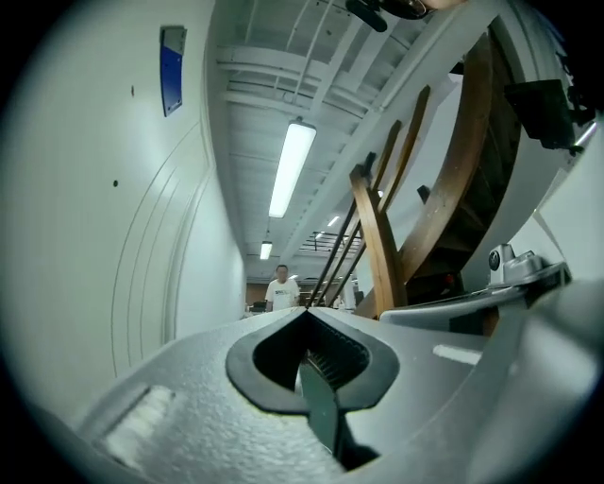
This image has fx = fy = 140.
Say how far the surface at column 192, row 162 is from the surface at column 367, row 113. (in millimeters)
1249

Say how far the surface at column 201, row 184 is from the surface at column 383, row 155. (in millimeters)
1275

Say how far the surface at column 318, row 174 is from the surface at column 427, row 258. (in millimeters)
1304

